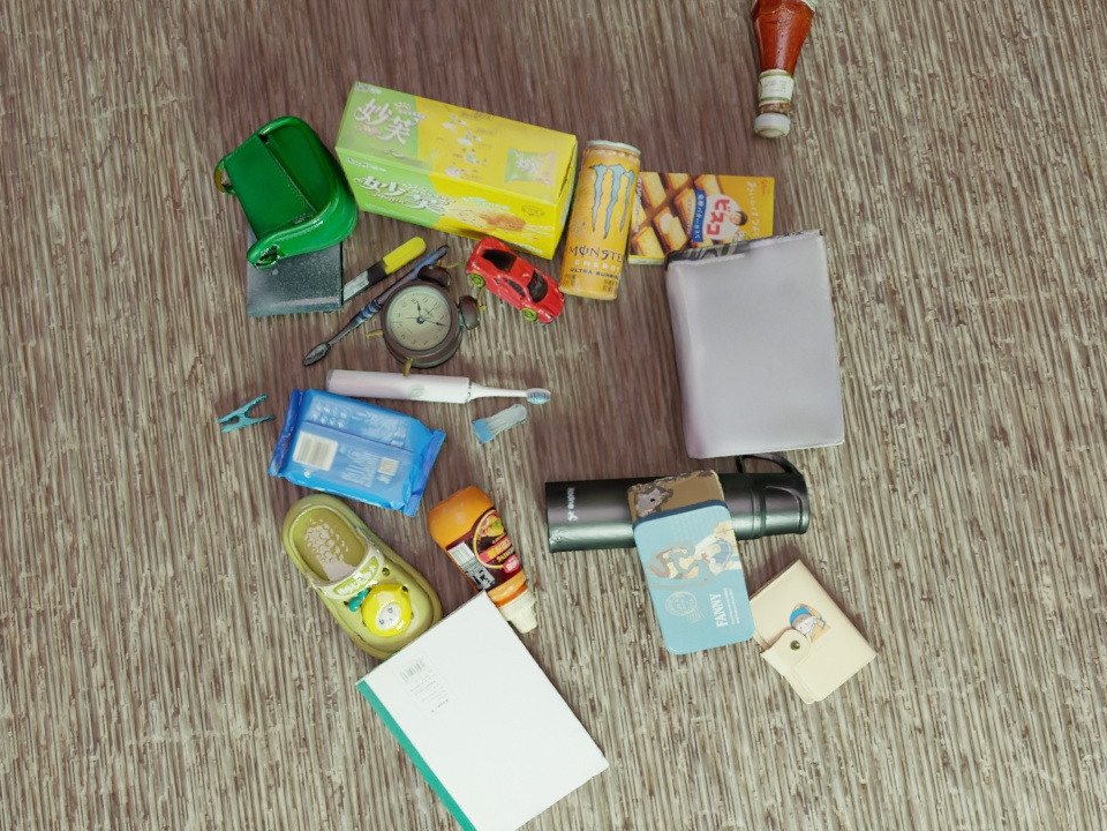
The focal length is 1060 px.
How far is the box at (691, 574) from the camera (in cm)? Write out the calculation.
Edge pixels: (672, 476), (711, 649)
Physical size parallel to the image plane ≈ 16.1 cm
Apparent size = √((711 − 672)² + (649 − 476)²) = 177 px
Depth = focal length × physical size ÷ apparent size = 1060 × 16.1 ÷ 177 = 96.4 cm
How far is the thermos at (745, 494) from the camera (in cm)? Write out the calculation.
Edge pixels: (547, 524), (807, 491)
Physical size parallel to the image plane ≈ 25.0 cm
Apparent size = √((807 − 547)² + (524 − 491)²) = 262 px
Depth = focal length × physical size ÷ apparent size = 1060 × 25.0 ÷ 262 = 101.1 cm
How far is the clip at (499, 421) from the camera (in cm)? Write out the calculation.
Edge pixels: (475, 433), (527, 412)
Physical size parallel to the image plane ≈ 5.6 cm
Apparent size = √((527 − 475)² + (433 − 412)²) = 56 px
Depth = focal length × physical size ÷ apparent size = 1060 × 5.6 ÷ 56 = 106.0 cm
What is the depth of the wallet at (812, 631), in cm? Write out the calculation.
Edge pixels: (764, 585), (844, 683)
Physical size parallel to the image plane ≈ 12.0 cm
Apparent size = √((844 − 764)² + (683 − 585)²) = 127 px
Depth = focal length × physical size ÷ apparent size = 1060 × 12.0 ÷ 127 = 100.2 cm
